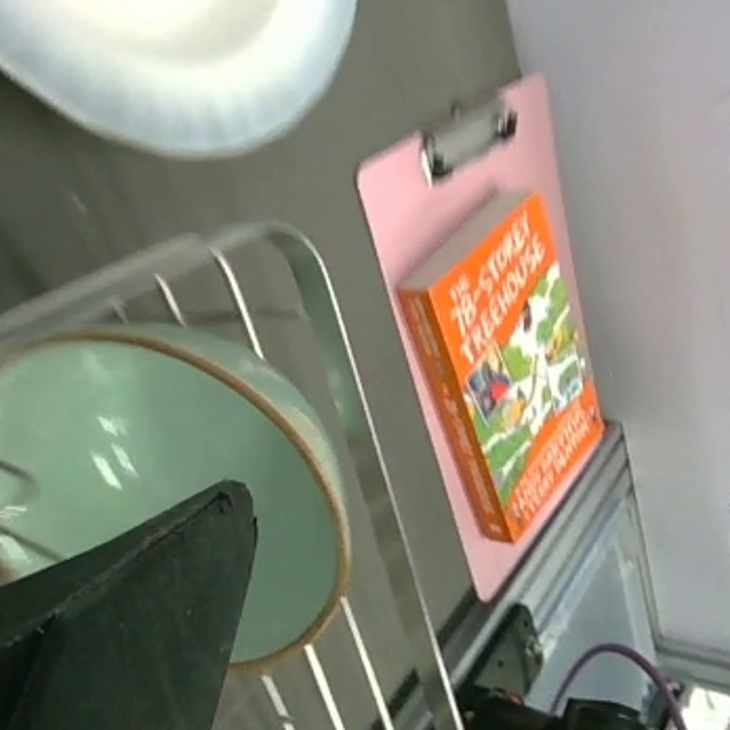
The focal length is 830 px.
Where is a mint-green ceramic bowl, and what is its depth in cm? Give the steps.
Pixel: (125, 417)
Opposite edges: (2, 363), (349, 570)
Size in pixels = √((349 − 2)² + (570 − 363)²) = 404 px
Physical size ≈ 10.7 cm
Depth = focal length × physical size ÷ size in pixels = 830 × 10.7 ÷ 404 = 22.0 cm
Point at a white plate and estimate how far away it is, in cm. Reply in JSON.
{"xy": [175, 17], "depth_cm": 30.8}
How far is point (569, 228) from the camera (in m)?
0.654
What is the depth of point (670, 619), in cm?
86.3
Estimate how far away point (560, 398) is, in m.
0.583
